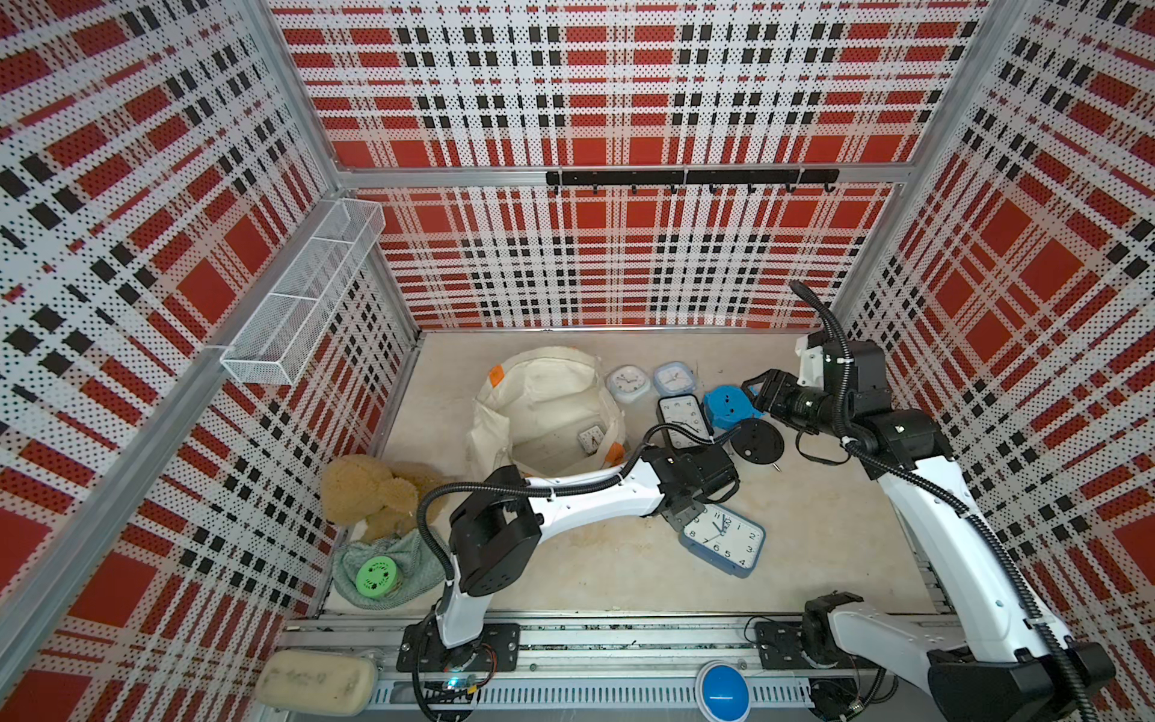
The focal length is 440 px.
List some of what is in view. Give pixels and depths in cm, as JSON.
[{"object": "blue round button", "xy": [721, 686], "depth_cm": 69.0}, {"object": "aluminium base rail", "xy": [567, 663], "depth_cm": 74.0}, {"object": "white wire mesh shelf", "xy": [275, 346], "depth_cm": 69.4}]
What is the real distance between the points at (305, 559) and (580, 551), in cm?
51.8
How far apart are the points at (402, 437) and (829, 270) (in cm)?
113.1
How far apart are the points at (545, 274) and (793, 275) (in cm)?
64.7
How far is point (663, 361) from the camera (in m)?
1.156
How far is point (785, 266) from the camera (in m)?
1.127
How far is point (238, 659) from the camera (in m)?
0.677
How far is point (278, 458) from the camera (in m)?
0.762
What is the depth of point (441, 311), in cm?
122.8
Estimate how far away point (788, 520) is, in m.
0.898
